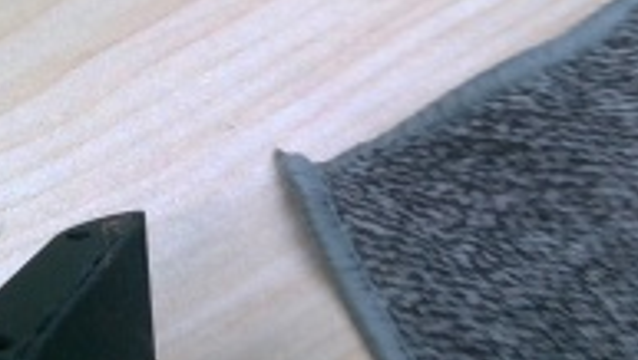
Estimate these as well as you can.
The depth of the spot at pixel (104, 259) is 3.3 inches.
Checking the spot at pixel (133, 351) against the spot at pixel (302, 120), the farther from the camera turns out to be the spot at pixel (302, 120).
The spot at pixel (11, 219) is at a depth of 5.1 inches.
